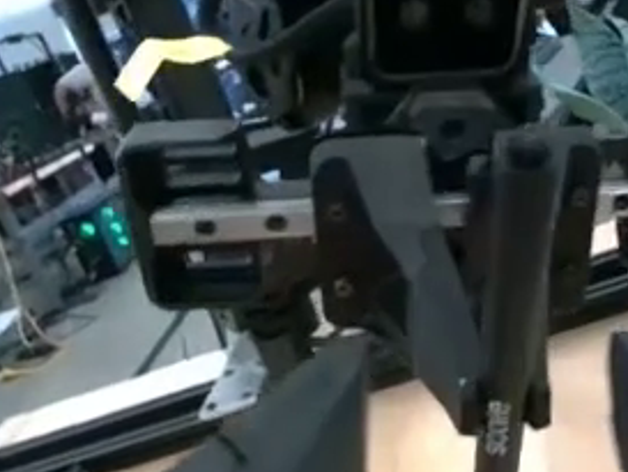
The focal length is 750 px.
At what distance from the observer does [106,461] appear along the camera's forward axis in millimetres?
622

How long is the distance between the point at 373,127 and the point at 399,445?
1.075 ft

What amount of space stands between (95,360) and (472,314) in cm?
365.8

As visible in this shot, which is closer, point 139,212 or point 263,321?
point 139,212

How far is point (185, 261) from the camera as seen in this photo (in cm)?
22.8

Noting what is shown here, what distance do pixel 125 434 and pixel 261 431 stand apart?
0.61m

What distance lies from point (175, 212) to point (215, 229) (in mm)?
12

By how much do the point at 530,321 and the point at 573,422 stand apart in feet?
1.10

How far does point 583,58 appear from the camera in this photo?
17.48 inches

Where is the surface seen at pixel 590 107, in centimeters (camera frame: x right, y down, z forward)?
(16.0, -7.5, 41.3)

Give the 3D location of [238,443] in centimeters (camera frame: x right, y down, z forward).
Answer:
(-0.7, 2.0, 7.4)

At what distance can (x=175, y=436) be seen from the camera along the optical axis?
1.991 feet

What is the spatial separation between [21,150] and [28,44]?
0.89 m

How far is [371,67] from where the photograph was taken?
8.59 inches

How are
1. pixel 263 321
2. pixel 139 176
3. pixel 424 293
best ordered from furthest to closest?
pixel 263 321
pixel 139 176
pixel 424 293

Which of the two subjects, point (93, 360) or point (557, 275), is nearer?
point (557, 275)

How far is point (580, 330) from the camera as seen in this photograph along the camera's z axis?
20.60 inches

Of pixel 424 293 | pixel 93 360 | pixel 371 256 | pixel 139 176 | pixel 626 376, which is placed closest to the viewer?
pixel 626 376

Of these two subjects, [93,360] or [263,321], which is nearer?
[263,321]

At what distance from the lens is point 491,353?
0.456 feet

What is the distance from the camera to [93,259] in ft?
15.98

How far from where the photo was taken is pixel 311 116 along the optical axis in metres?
0.34

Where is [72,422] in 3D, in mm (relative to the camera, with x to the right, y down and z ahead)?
(-219, 172, 722)
